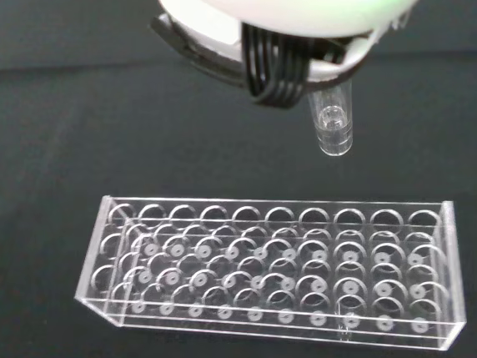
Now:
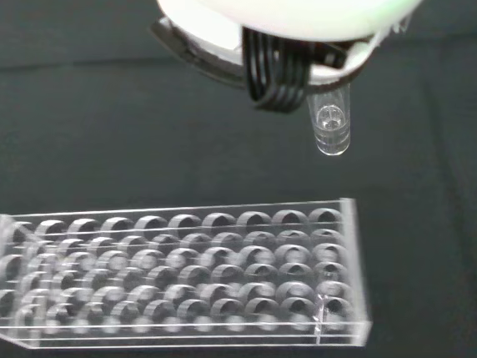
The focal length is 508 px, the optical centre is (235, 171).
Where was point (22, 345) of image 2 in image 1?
[113, 321]
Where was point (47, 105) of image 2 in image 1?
[140, 98]
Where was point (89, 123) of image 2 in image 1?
[179, 116]
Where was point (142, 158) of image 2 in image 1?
[228, 152]
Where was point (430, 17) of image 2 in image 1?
out of view
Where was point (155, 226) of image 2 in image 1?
[241, 217]
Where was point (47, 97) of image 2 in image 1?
[140, 91]
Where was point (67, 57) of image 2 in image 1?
[159, 54]
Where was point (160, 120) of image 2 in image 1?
[247, 117]
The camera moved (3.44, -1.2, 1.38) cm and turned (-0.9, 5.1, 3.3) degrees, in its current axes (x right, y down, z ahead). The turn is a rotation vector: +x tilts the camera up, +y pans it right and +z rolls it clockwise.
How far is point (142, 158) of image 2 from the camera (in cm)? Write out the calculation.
Match in image 1: (228, 152)
Lens distortion: small
Corrected for the turn = (228, 152) rotated by (0.9, -5.1, -3.3) degrees = (181, 146)
Shift in x = 181 − 142 = 39 px
Pixels from centre = 181 − 235 = -54 px
Depth = (focal length × move right − pixels from centre × move ahead) / shift = (508 × 3.44 − (-54) × 1.38) / 39 = (1747.52 − (-74.52)) / 39 = 1822.04 / 39 = 46.7 cm
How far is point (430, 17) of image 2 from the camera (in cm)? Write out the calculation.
Match in image 1: out of view, so can't triangulate
Depth ≈ 49.5 cm
